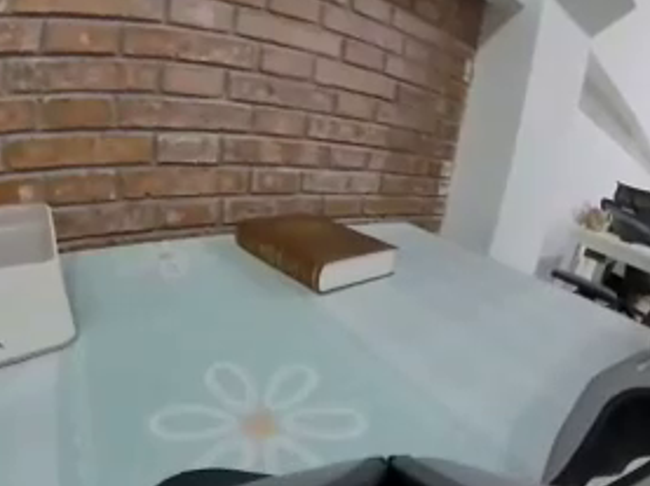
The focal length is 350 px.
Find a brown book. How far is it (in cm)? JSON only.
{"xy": [315, 250], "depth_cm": 47.1}
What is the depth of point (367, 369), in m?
0.33
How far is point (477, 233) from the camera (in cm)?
103.7
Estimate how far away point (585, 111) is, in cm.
162.1
